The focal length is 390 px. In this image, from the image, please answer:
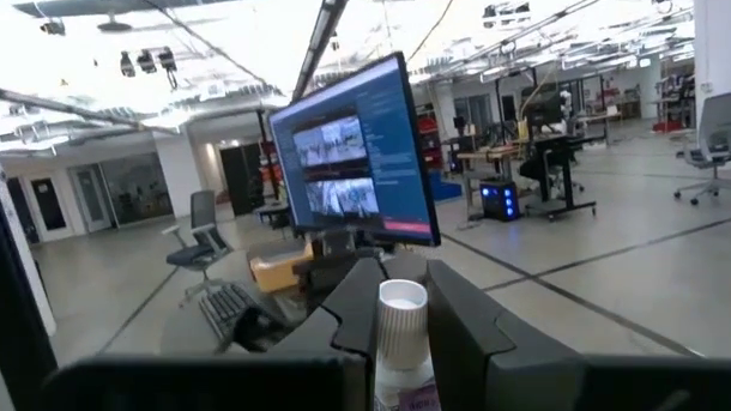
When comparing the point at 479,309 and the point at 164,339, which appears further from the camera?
the point at 164,339

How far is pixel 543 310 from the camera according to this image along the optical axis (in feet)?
8.903

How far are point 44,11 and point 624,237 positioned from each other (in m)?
5.215

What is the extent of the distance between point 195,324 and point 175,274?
4147 millimetres

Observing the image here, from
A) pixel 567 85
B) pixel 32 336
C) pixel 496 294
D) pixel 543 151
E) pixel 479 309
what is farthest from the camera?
pixel 567 85

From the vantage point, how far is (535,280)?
319.4cm

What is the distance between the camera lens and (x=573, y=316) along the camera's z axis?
2.559 meters

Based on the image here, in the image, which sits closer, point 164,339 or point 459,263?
point 164,339

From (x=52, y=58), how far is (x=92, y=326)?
2.594 m

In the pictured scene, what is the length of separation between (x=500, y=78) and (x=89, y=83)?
5.231m

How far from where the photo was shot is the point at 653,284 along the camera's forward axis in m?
2.766

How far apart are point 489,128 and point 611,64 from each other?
195.1 centimetres

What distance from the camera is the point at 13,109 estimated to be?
4651 mm

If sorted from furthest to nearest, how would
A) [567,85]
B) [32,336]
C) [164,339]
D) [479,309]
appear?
[567,85]
[164,339]
[32,336]
[479,309]

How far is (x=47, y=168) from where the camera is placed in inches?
200.10

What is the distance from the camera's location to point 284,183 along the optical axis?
137.0 centimetres

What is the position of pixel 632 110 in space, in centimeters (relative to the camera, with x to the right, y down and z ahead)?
(402.4, -142.7, 585.8)

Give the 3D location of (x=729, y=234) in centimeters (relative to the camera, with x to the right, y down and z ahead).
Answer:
(312.4, 24.8, 332.6)

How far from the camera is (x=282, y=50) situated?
4.483 metres

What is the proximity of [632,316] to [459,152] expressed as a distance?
3696 millimetres

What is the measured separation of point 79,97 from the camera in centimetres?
473.9

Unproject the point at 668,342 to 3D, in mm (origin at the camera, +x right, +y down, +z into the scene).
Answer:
(1670, 754, 2128)

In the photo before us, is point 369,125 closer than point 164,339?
Yes
